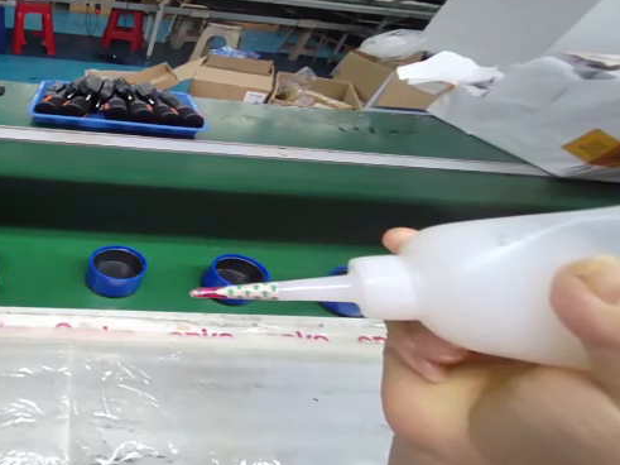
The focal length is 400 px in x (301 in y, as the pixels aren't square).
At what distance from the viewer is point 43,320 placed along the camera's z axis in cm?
31.1

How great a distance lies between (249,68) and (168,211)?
206.0cm

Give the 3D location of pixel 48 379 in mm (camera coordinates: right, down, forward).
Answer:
(-186, 158, 271)

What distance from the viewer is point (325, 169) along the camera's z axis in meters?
0.762

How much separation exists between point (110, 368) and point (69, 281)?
0.491 ft

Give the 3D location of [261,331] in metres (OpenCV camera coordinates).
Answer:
(-0.043, 0.129, 0.425)

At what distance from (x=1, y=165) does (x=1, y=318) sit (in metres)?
0.383

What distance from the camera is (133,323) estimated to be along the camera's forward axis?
0.357 m

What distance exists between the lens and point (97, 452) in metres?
0.257

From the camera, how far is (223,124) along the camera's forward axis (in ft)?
2.722

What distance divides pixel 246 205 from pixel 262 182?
57mm

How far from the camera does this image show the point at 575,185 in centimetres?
114.6

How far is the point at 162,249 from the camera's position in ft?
1.839

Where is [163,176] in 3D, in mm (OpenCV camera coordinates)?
(-212, -119, 625)

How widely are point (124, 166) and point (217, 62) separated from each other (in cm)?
200.8

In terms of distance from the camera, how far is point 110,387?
29.4 cm

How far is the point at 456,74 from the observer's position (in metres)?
1.284
